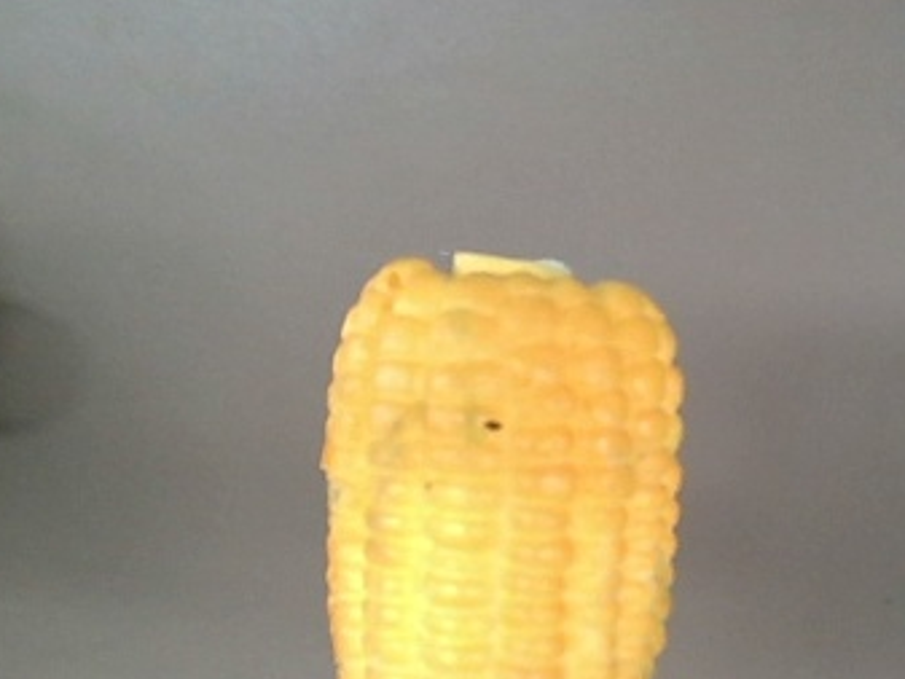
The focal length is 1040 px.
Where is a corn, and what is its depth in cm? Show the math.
Position in the image: (506, 393)
Edges: (334, 638), (661, 638)
Size in the image = 661 − 334 = 327 px
True size ≈ 4.0 cm
Depth = focal length × true size ÷ size in the image = 1040 × 4.0 ÷ 327 = 12.7 cm
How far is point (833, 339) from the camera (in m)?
0.486
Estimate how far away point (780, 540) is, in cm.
51.1
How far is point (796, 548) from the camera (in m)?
0.511
